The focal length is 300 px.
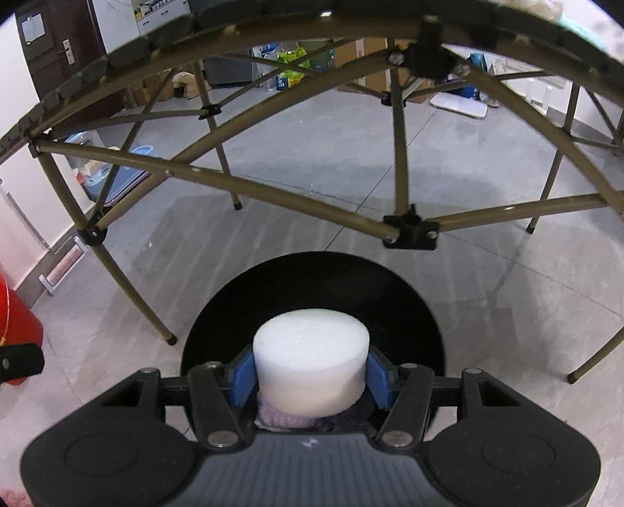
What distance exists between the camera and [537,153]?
38.60 inches

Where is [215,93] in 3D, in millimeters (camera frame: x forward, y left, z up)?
(1949, 728, 1244)

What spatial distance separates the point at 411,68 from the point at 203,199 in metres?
0.84

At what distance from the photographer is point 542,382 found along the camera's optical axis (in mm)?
390

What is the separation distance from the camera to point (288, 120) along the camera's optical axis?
126.7 centimetres

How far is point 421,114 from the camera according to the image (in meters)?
1.24

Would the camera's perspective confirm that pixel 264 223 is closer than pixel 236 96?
No

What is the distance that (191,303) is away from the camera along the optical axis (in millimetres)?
602

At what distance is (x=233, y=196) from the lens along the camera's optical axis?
78.4 cm

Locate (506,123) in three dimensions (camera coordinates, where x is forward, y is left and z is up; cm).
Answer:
(119.9, -100.3, 70.8)

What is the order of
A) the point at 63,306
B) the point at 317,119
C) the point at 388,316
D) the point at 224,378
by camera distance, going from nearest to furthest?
1. the point at 224,378
2. the point at 388,316
3. the point at 63,306
4. the point at 317,119

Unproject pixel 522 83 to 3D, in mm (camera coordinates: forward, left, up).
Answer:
(1291, -1320, 1127)

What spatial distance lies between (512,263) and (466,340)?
258 millimetres

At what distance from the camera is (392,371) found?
98 mm

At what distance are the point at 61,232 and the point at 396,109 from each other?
1037mm

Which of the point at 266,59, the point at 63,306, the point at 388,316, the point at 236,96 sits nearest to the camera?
the point at 388,316

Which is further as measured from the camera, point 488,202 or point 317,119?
point 317,119

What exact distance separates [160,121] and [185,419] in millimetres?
1909

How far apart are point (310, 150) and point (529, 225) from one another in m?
0.75

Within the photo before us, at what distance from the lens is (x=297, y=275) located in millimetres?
303

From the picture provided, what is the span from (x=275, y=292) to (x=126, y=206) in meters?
0.20

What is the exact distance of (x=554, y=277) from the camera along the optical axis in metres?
0.54

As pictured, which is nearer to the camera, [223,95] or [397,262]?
[397,262]
